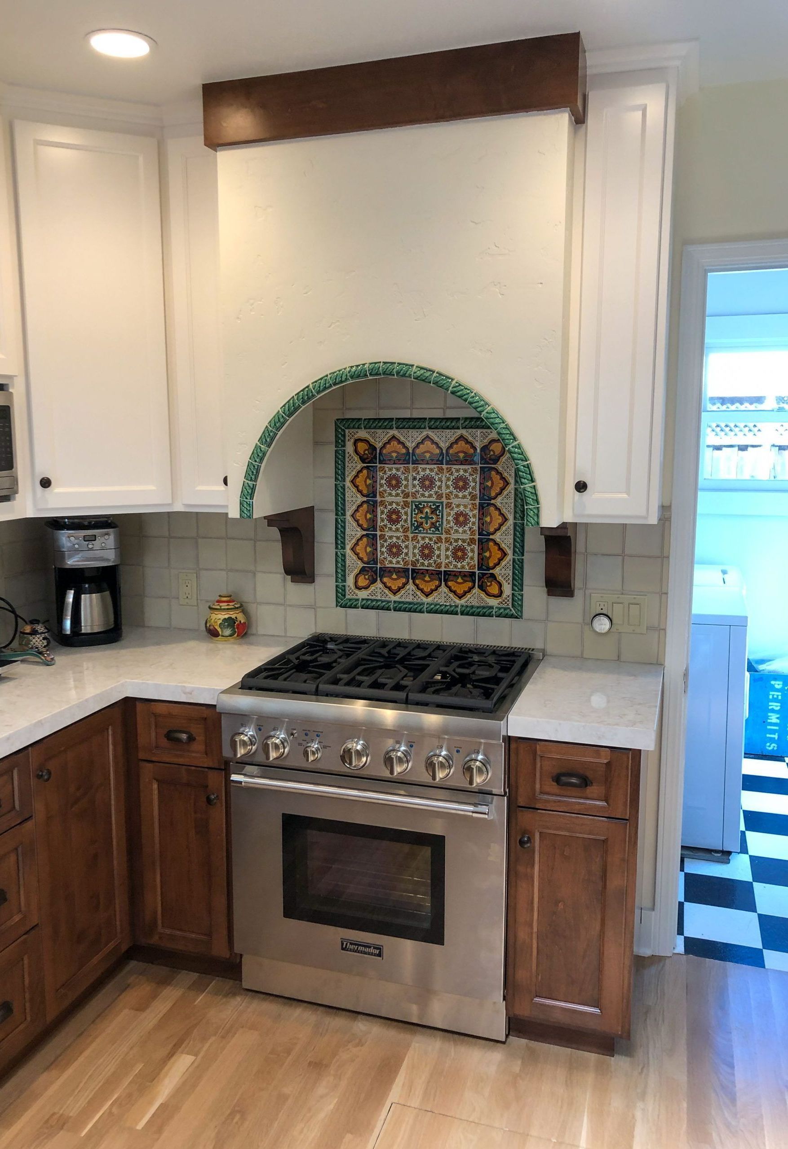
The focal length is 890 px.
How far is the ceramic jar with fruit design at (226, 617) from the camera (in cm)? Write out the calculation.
Edge pixels: (226, 595), (226, 640)
True span ≈ 14.7 cm
Apparent span = 640 − 595 = 45 px
Depth = focal length × true span ÷ apparent span = 890 × 14.7 ÷ 45 = 290.7 cm
